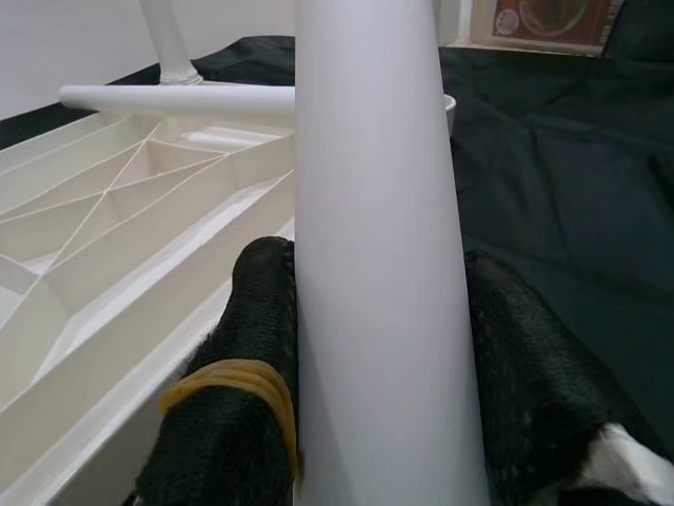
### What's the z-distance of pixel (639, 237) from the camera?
27.3 centimetres

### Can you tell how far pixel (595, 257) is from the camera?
26.0 centimetres

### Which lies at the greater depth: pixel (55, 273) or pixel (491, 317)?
Pixel (55, 273)

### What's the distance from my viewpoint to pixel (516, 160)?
37.2 centimetres

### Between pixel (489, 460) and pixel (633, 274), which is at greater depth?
Pixel (633, 274)

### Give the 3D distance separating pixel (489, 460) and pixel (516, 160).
35.0 centimetres

